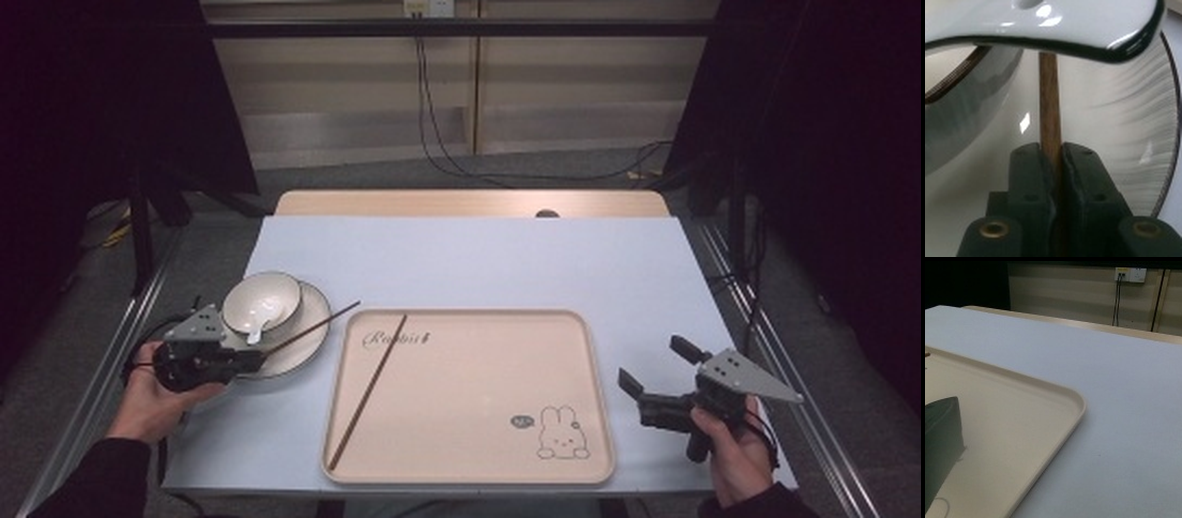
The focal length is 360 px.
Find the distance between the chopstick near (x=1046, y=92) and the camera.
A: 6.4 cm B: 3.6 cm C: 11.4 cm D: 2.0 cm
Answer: C
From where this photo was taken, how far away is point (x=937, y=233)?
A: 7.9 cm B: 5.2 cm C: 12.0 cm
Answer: C
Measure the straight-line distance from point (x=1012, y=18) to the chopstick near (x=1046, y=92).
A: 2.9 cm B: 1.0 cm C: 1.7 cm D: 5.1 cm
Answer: D
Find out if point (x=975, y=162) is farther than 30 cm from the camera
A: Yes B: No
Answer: B
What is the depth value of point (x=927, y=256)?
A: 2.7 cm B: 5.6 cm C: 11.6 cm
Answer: C
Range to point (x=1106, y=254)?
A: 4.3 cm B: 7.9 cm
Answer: B
